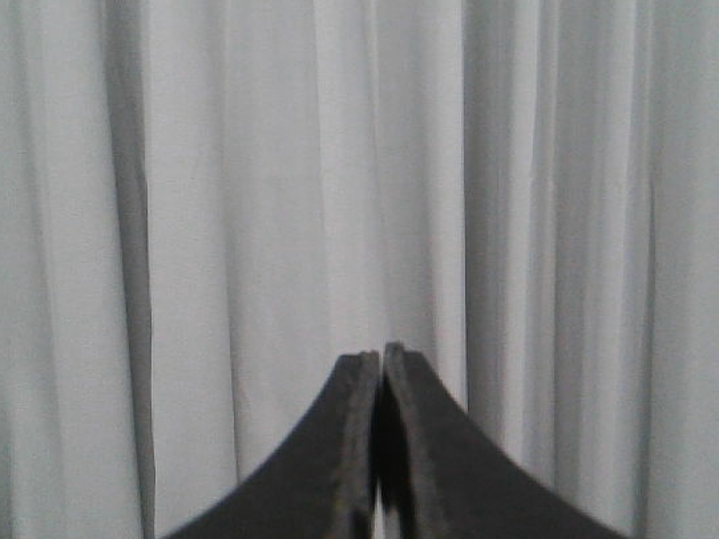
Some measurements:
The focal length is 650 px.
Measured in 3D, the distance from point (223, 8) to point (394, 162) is 0.24 metres.
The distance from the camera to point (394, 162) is 0.69 metres.
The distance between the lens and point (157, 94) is 0.65 metres.
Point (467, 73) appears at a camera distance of 0.69 metres.
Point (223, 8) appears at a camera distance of 0.67 metres.
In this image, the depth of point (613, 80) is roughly 0.67 metres.
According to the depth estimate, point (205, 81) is 0.66 metres from the camera.
